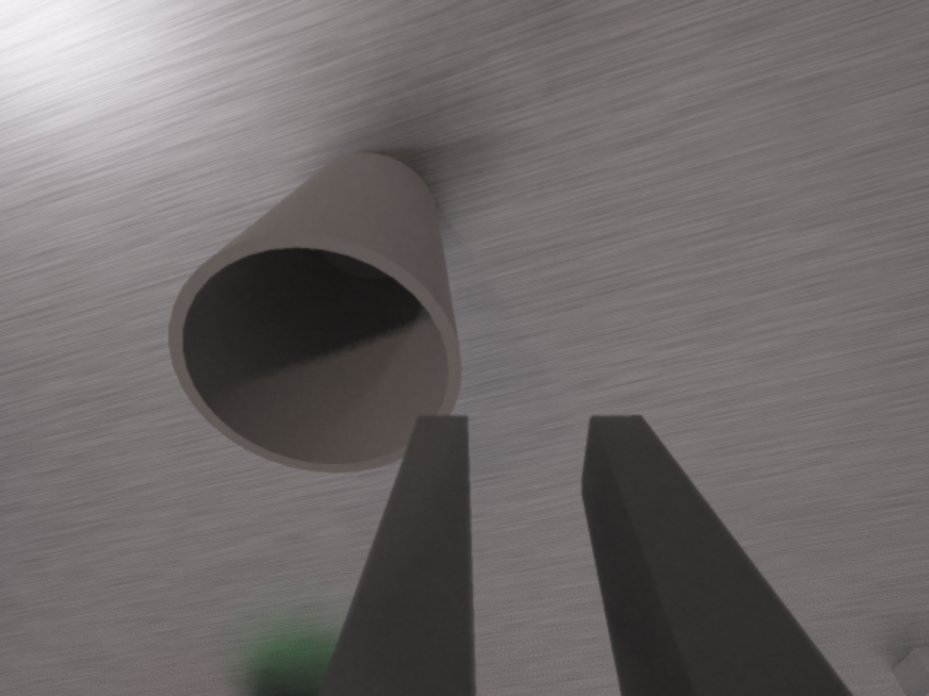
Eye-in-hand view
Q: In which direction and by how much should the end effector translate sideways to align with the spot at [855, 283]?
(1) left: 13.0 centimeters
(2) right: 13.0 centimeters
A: 2
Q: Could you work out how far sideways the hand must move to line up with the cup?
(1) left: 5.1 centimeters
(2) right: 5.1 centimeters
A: 1
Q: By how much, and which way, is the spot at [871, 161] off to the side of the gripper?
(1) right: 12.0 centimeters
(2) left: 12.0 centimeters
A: 1
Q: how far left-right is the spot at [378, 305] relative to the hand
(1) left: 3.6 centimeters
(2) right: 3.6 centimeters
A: 1
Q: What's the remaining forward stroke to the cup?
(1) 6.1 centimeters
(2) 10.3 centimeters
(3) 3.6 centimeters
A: 2
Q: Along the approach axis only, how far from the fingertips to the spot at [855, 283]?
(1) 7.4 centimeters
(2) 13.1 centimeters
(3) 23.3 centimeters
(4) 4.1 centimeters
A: 2
